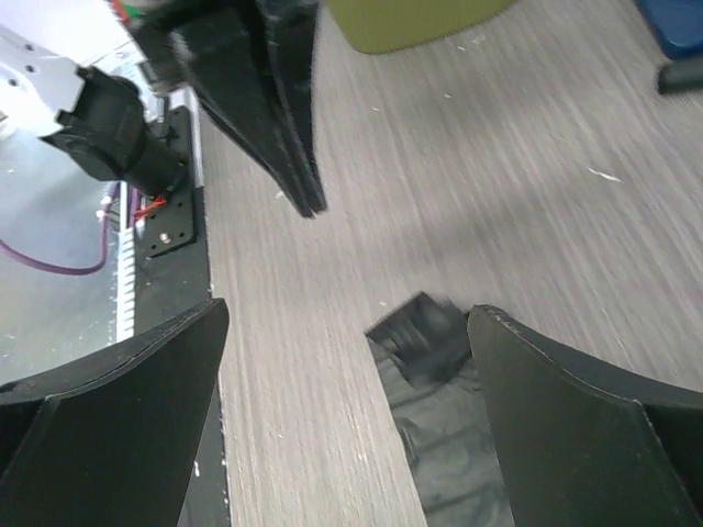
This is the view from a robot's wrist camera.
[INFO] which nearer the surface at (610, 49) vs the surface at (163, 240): the surface at (610, 49)
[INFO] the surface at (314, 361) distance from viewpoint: 37.7 centimetres
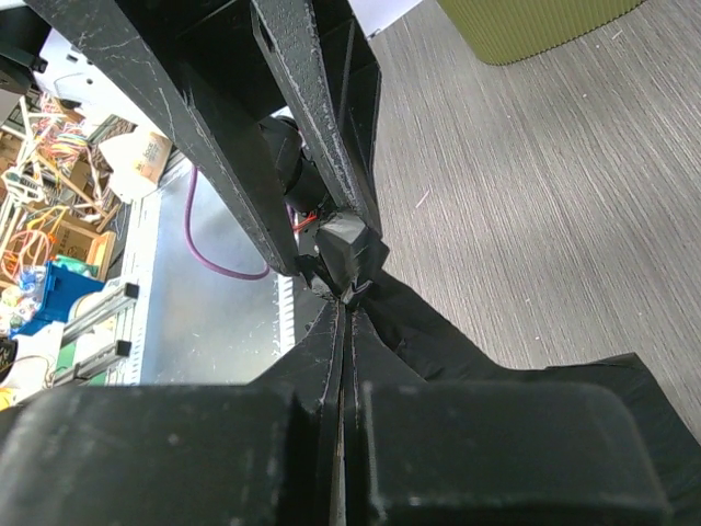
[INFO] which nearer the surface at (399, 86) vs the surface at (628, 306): the surface at (628, 306)
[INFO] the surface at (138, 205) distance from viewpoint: 96.1 centimetres
